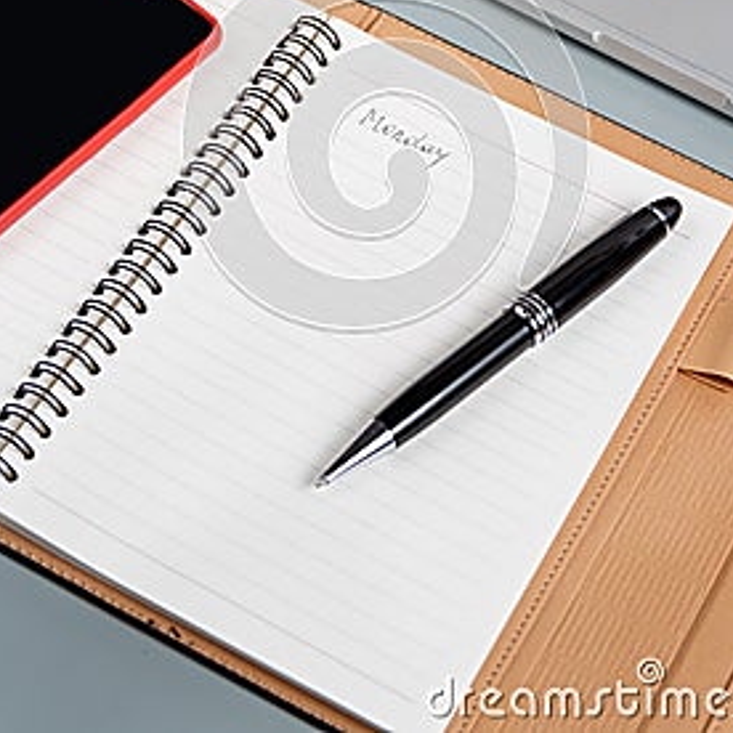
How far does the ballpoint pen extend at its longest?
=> close to 13.4 cm
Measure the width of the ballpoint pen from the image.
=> Somewhere near 1.2 cm.
